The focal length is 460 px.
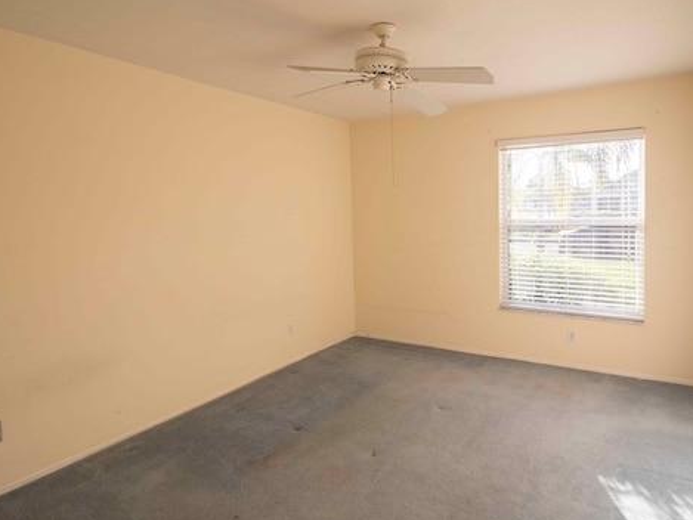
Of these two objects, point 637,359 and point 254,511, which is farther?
point 637,359

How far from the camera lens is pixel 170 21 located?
7.83ft

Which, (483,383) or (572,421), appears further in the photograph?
(483,383)

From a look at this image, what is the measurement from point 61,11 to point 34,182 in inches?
36.1

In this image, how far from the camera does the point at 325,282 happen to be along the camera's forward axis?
4839 mm

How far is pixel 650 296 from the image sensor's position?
3.46 metres

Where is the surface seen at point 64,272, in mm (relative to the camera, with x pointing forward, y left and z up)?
(2825, 1602, -65)

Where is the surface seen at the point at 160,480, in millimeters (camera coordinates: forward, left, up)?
(2637, 982, -1179)

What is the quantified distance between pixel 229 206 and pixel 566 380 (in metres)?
3.06

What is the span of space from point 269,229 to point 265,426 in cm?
168

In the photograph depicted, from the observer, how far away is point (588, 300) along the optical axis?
380cm

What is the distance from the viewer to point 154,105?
10.5ft

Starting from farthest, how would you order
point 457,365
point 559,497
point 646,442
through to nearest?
point 457,365
point 646,442
point 559,497

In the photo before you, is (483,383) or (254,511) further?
(483,383)

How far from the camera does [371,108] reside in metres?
4.30

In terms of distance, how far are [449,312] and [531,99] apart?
2.14 m

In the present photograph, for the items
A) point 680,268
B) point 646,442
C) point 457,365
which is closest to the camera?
point 646,442

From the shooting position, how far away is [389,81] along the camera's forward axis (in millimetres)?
2427

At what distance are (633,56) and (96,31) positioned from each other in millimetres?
3202

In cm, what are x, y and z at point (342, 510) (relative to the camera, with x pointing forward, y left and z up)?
(227, 1, -119)

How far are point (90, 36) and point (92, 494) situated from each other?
2.43 m

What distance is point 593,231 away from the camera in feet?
12.1

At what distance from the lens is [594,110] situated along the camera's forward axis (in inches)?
139
